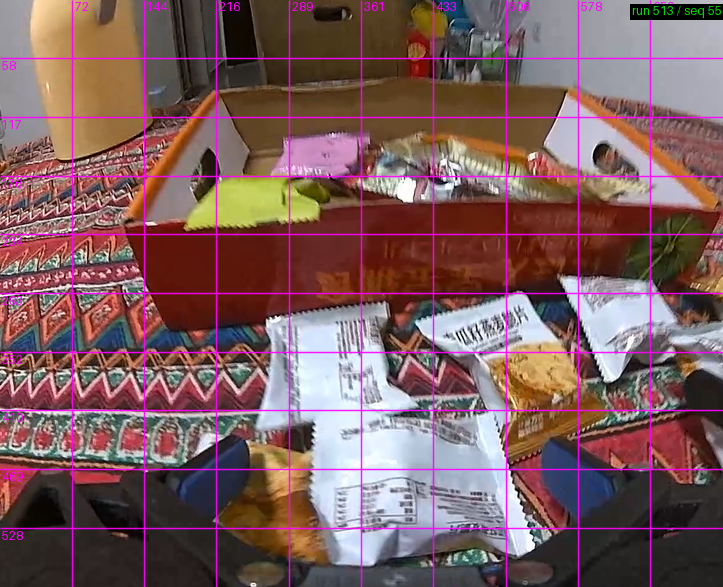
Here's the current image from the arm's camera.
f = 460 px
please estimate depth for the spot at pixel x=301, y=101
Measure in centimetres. 37.6
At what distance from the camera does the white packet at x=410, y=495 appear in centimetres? 13.3
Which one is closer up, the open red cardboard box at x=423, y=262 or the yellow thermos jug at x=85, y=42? open red cardboard box
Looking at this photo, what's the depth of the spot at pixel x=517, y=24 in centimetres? 176.5
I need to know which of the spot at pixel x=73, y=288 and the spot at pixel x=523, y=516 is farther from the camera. spot at pixel x=73, y=288
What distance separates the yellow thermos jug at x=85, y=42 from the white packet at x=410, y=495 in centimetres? 54.3
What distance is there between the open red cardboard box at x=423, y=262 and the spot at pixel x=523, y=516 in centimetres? 12.4
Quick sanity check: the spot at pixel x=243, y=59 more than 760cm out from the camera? No.
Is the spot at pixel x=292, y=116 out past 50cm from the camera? No.
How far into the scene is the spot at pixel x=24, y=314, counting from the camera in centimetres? 25.3
